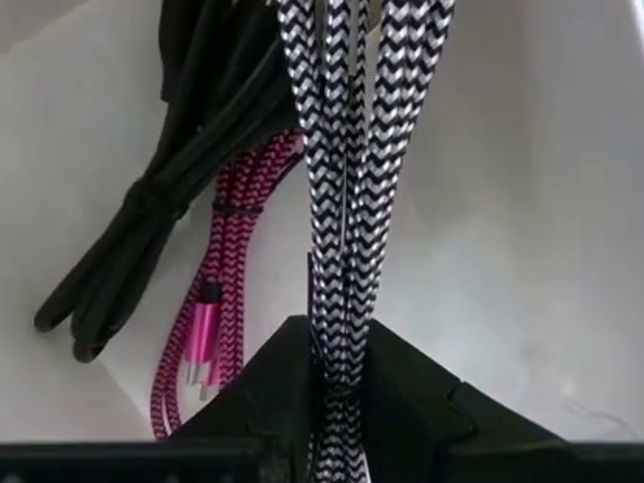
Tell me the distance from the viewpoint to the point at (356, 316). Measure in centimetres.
Maybe 8.5 centimetres.
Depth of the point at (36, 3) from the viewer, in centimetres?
It's 11.8 centimetres away.
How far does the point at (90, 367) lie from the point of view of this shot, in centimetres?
Looks like 15.7 centimetres.
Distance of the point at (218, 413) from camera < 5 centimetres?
No.
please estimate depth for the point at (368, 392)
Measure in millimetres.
Roughly 88 millimetres.
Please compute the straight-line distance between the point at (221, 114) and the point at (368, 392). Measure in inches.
Looks like 2.7 inches.
